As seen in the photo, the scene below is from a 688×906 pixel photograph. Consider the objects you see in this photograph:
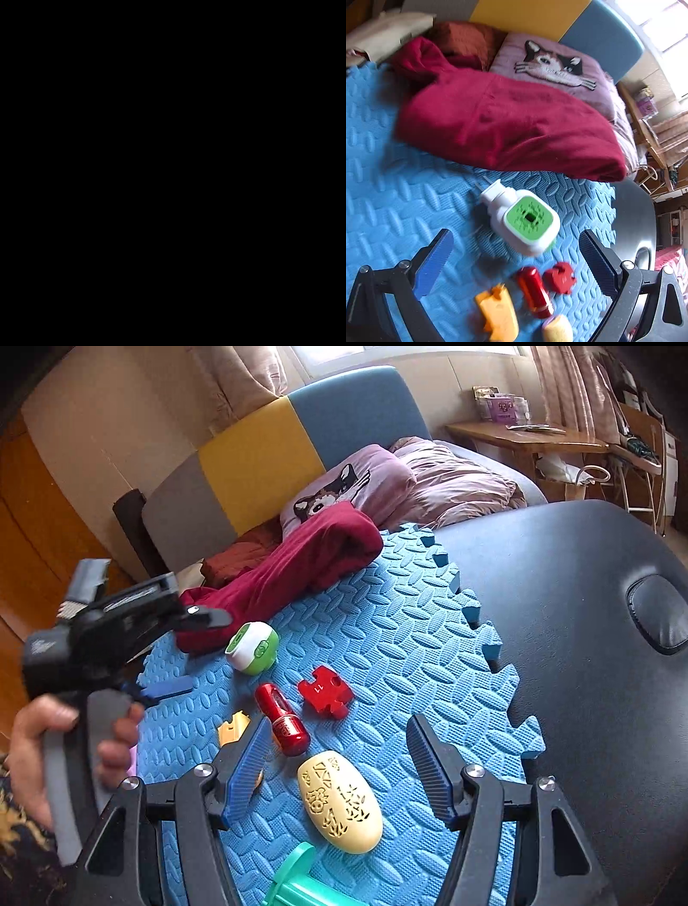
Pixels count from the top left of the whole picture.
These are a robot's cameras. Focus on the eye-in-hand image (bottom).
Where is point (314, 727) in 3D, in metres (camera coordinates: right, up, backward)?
(-0.019, -0.067, -0.211)

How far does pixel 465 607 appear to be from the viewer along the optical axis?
223mm

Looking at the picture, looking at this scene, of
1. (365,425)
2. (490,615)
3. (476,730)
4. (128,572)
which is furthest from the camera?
(128,572)

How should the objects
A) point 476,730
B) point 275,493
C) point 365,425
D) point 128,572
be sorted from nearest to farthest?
point 476,730
point 365,425
point 275,493
point 128,572

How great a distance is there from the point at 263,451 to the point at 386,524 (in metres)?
0.557

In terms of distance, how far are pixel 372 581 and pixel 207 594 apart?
311 mm

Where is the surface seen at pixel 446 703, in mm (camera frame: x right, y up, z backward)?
(79, -42, -180)

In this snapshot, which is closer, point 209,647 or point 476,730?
point 476,730

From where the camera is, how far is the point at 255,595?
309mm

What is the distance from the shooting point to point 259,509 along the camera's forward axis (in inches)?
30.96

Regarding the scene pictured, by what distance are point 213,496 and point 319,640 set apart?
82.8 centimetres

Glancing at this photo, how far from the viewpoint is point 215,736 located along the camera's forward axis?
0.808 feet

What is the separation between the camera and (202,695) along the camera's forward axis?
295 millimetres

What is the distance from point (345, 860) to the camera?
0.135 meters

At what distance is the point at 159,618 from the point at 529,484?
2.075 ft

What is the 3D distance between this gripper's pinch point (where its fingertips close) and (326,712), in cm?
7.6

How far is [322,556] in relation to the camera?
0.898 ft

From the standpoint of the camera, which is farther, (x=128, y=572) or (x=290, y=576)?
(x=128, y=572)

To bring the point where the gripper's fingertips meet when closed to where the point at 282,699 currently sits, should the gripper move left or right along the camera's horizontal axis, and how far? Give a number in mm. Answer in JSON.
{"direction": "left", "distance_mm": 48}

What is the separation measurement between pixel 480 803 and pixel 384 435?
91.7cm

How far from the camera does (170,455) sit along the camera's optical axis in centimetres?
76.5

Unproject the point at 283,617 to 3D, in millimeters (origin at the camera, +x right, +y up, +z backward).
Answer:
(-67, 36, -320)

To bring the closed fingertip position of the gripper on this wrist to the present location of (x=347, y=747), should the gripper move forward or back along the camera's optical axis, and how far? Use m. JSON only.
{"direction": "forward", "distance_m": 0.061}

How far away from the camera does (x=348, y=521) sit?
251 mm

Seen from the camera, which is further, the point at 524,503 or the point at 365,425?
the point at 365,425

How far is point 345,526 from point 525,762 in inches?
10.26

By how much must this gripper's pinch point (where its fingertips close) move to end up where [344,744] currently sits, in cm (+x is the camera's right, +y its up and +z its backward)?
(0.3, -3.9, -6.4)
